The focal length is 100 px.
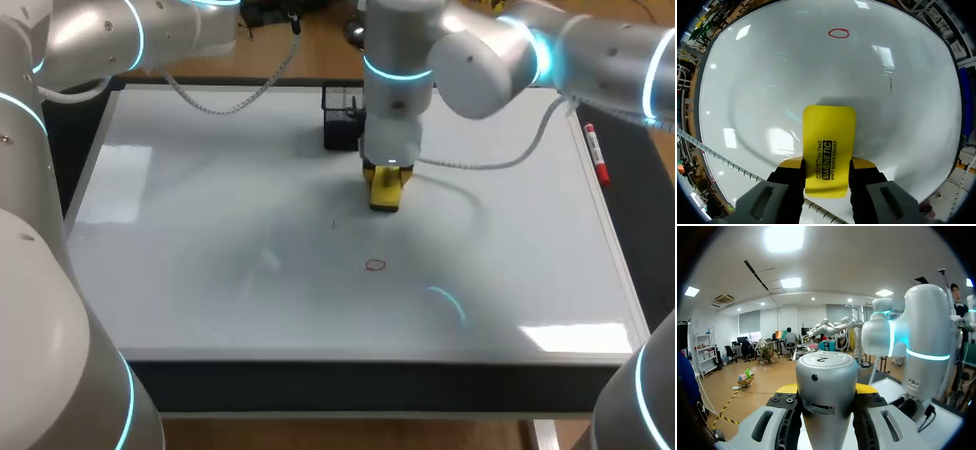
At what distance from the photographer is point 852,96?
121mm

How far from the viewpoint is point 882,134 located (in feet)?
0.396

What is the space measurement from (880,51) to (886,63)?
0.071ft

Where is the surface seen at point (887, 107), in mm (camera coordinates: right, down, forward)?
(81, -6, 121)

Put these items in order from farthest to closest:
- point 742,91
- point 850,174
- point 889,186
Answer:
point 742,91, point 850,174, point 889,186

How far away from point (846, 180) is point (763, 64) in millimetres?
180

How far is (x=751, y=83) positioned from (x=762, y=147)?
0.093m

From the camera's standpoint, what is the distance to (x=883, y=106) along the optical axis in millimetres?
121

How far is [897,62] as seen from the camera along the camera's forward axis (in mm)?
121

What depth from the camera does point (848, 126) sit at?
0.088 metres

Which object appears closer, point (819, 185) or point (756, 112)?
point (819, 185)

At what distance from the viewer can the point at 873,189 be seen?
0.046m

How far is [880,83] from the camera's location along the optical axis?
0.396 ft

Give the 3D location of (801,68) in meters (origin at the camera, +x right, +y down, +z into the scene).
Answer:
(-0.031, -0.055, 0.120)

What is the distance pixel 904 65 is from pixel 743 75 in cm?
25.8

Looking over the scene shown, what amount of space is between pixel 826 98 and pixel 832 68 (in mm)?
38

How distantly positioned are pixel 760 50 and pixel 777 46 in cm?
3.2

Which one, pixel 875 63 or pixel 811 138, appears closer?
pixel 811 138

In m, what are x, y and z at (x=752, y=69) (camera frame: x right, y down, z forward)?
(-0.114, -0.064, 0.120)

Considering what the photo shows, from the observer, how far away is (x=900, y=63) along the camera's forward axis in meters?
0.121

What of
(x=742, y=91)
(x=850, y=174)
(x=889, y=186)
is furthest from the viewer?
(x=742, y=91)

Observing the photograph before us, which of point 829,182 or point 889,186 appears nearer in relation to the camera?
point 889,186

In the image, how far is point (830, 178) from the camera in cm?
8.5
